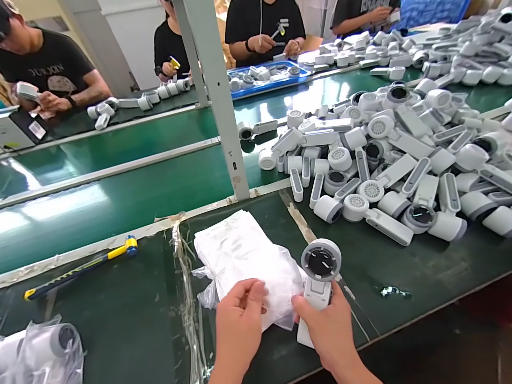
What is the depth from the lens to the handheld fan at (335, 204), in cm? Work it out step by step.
Edges: (356, 177), (324, 221)
Actual size across the line of sight: about 14.7 cm
Size in the image = sqrt((356 - 324)^2 + (221 - 177)^2) = 54 px
Focal length: about 220 px
Distance from the camera = focal length * actual size / size in the image = 220 * 14.7 / 54 = 59.9 cm
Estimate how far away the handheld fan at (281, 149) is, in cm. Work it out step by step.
Edges: (259, 167), (298, 129)
Actual size across the line of sight: about 17.1 cm
Size in the image = sqrt((298 - 259)^2 + (167 - 129)^2) = 54 px
Distance from the camera = focal length * actual size / size in the image = 220 * 17.1 / 54 = 69.7 cm
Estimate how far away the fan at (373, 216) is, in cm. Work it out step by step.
Edges: (343, 203), (413, 234)
Actual size across the line of sight: about 19.0 cm
Size in the image = sqrt((413 - 343)^2 + (234 - 203)^2) = 77 px
Distance from the camera = focal length * actual size / size in the image = 220 * 19.0 / 77 = 54.3 cm
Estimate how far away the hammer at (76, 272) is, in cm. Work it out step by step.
Edges: (28, 300), (137, 242)
Actual size across the line of sight: about 30.7 cm
Size in the image = sqrt((137 - 28)^2 + (300 - 242)^2) = 123 px
Distance from the camera = focal length * actual size / size in the image = 220 * 30.7 / 123 = 54.9 cm
